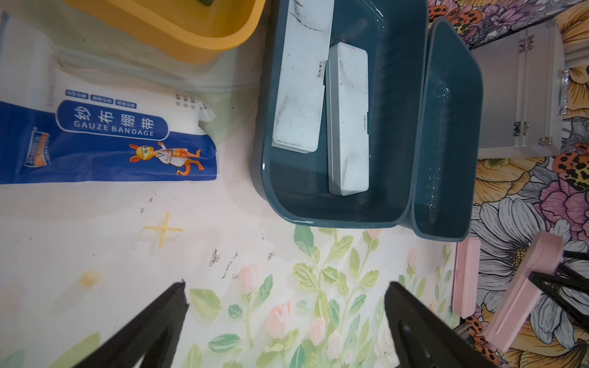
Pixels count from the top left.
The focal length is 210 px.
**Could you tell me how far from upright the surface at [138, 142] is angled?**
38 deg

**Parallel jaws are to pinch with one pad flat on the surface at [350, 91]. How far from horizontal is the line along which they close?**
88 deg

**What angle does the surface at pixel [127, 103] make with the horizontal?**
4 deg

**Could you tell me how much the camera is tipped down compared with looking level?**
56 deg

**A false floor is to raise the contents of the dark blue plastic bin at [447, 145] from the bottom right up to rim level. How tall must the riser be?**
6.8 centimeters

